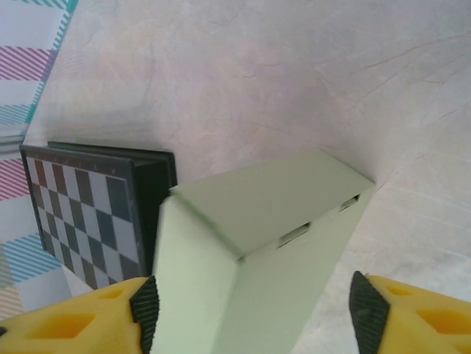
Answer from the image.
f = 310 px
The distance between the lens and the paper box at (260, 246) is 10 cm.
